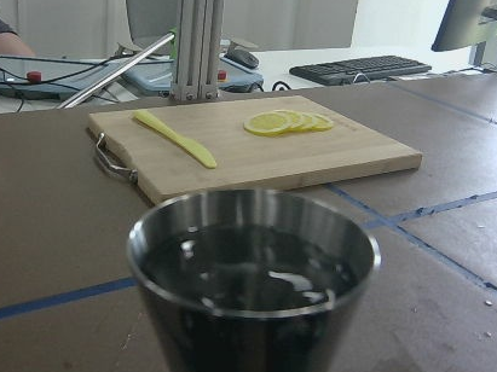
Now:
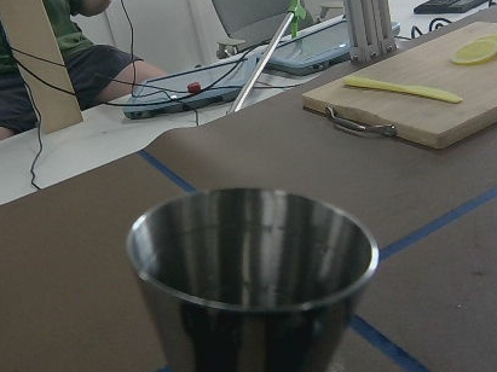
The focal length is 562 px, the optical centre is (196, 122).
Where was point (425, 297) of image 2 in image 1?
out of view
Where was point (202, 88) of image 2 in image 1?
[42, 80]
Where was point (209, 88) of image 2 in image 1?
[50, 82]
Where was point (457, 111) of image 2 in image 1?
[201, 177]
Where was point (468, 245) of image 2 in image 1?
[90, 324]
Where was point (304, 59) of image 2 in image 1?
[158, 83]
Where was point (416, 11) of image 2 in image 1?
[291, 71]
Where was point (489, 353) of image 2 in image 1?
out of view
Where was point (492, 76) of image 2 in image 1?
[263, 152]
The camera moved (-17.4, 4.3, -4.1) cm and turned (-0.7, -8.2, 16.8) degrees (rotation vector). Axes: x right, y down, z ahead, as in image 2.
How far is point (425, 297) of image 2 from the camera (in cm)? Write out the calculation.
In image 1: out of view, so can't triangulate
Estimated depth ≈ 36.8 cm
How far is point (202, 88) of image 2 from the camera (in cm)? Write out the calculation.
In image 1: (42, 80)
Lens distortion: small
Corrected for the turn = (42, 80) rotated by (0.7, 8.2, -16.8) degrees = (118, 108)
Parallax in x = 118 - 202 = -84 px
Pixels from centre = 118 - 196 = -78 px
Depth = (focal length * move right - pixels from centre * move ahead) / parallax = (562 * (-17.4) - (-78) * (-4.1)) / (-84) = (-9778.8 - 319.8) / (-84) = -10098.6 / (-84) = 120.2 cm
